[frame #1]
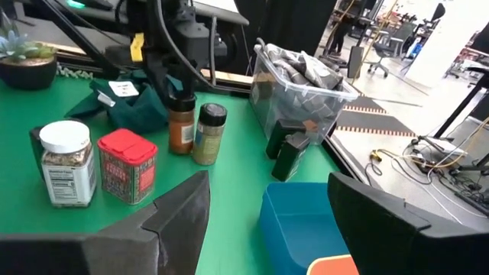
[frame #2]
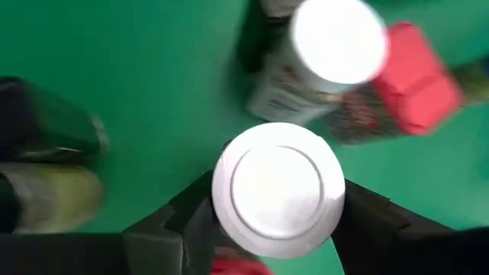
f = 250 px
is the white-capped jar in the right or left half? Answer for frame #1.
left
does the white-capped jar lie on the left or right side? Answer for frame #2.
right
